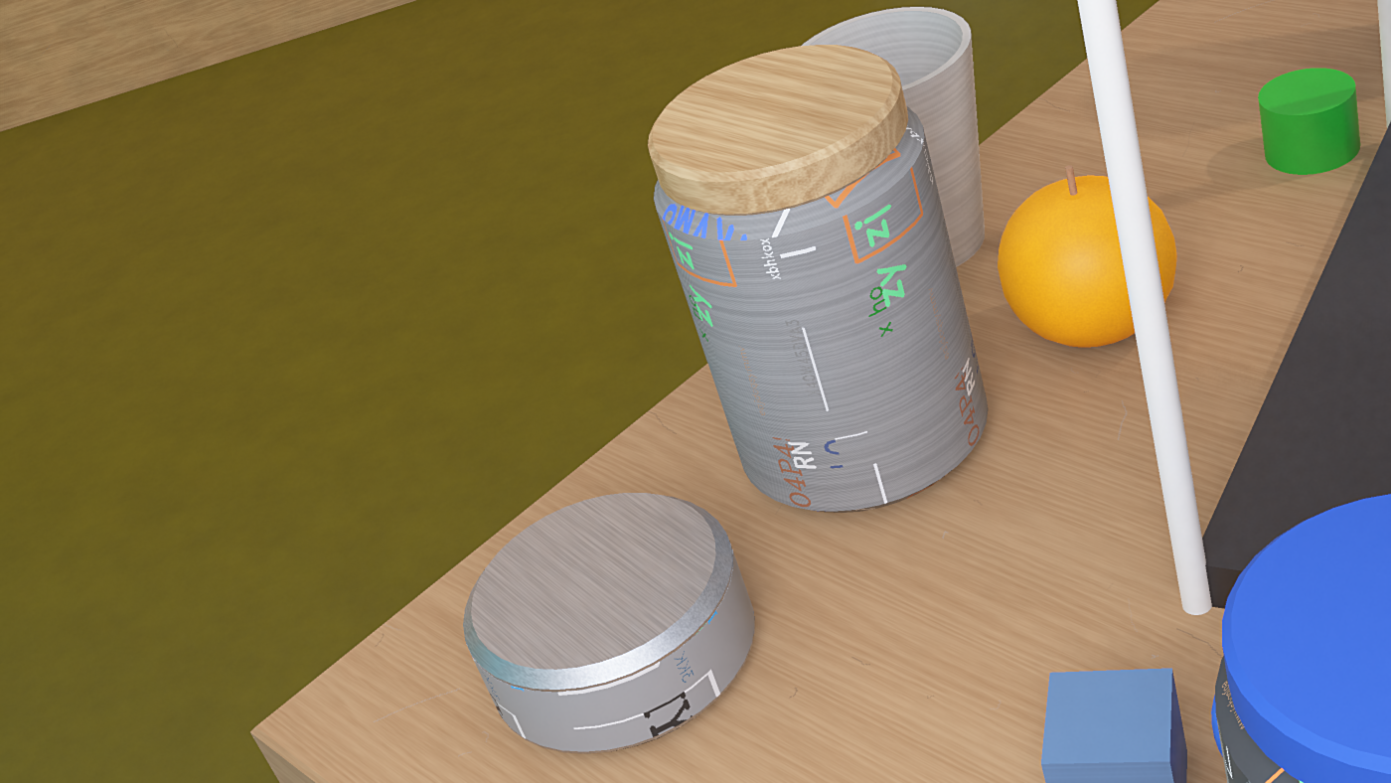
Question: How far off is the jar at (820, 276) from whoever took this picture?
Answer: 0.549 m

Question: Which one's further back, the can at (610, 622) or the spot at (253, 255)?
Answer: the spot at (253, 255)

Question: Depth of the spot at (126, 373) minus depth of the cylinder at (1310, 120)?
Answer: 1.654 m

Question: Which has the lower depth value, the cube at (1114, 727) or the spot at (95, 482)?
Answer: the cube at (1114, 727)

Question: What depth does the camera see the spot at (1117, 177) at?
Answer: 0.450 m

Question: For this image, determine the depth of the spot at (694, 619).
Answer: 0.537 m

